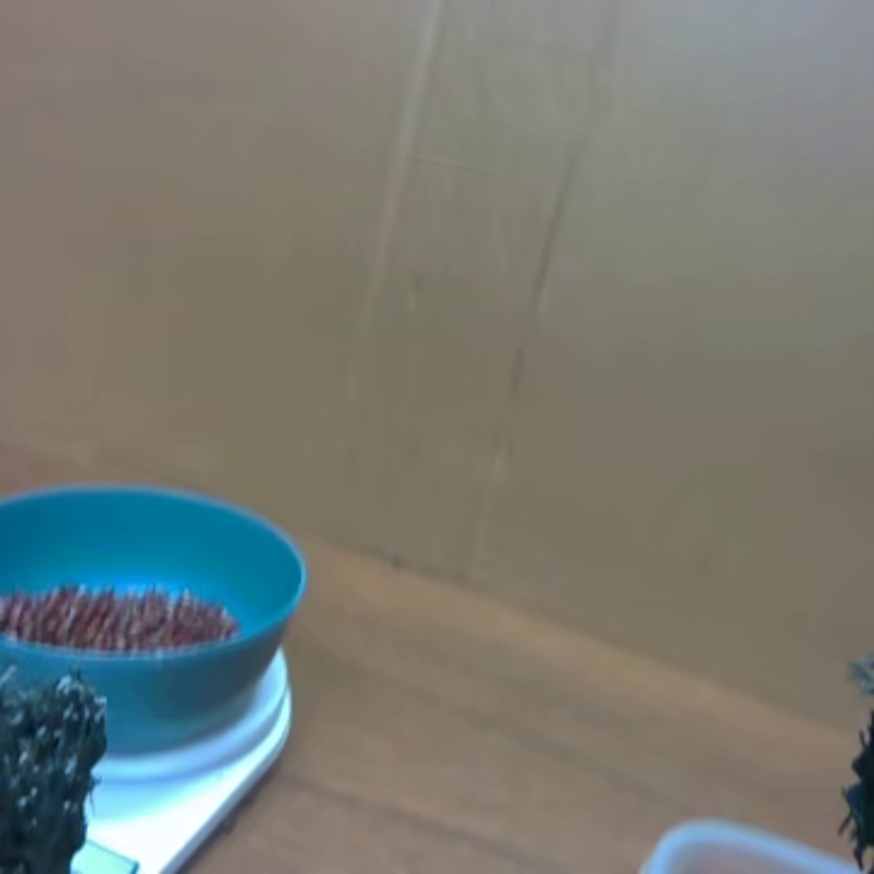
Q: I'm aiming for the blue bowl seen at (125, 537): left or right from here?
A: Compared with the jaws, the blue bowl seen at (125, 537) is off to the left.
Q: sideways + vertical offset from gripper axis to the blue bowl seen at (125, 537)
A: In the gripper frame, pointing the fingers straight at the blue bowl seen at (125, 537) calls for a shift of 206 millimeters to the left and 165 millimeters down.
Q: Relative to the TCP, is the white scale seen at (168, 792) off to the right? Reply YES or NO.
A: NO
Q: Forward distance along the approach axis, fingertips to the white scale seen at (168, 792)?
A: Measured along the approach axis, the fingertips are short of the white scale seen at (168, 792) by 176 millimeters.
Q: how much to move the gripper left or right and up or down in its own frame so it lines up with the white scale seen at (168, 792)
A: To line the gripper up with the white scale seen at (168, 792) in its own frame, it should move 142 millimeters to the left and 217 millimeters down.
